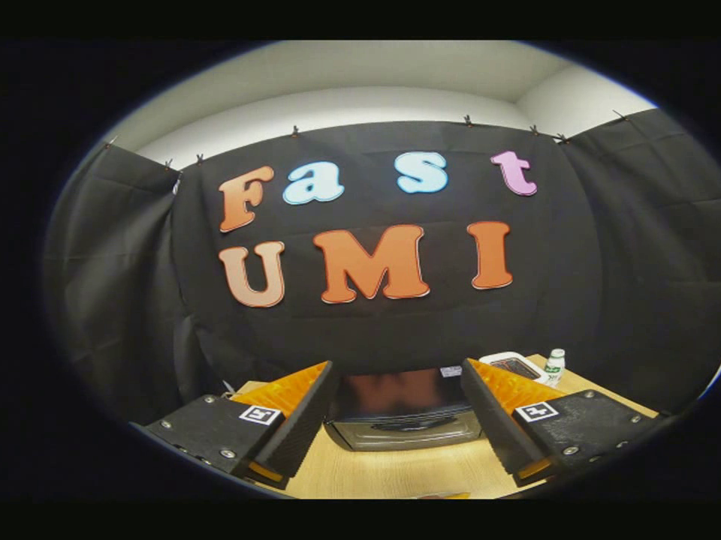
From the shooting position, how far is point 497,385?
8.0cm

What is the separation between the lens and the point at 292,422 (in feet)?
0.21

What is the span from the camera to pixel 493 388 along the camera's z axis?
78 mm

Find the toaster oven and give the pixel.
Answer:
[404,412]

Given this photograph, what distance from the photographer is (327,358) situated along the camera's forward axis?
30.87 inches

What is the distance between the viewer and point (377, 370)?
750mm

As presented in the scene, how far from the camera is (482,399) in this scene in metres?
0.08

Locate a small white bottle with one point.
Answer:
(554,367)

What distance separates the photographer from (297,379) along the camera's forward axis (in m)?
0.11
